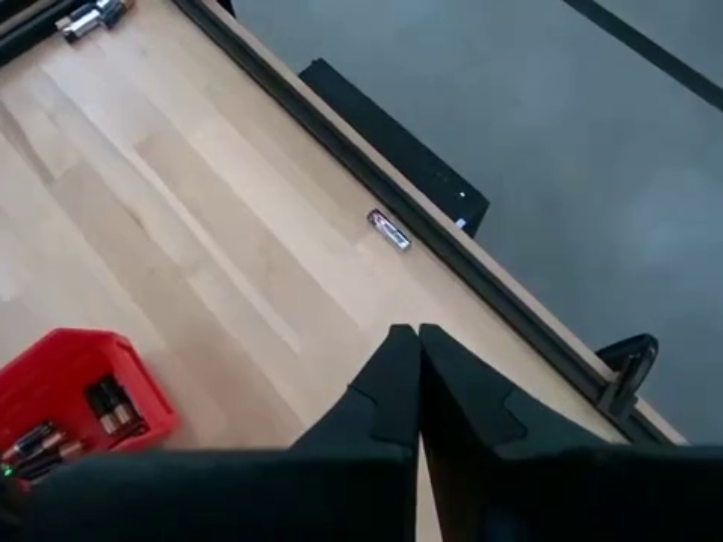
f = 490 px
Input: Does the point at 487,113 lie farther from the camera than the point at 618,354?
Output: yes
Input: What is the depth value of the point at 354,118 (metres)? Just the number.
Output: 0.932
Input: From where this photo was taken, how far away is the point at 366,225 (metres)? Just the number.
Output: 0.486
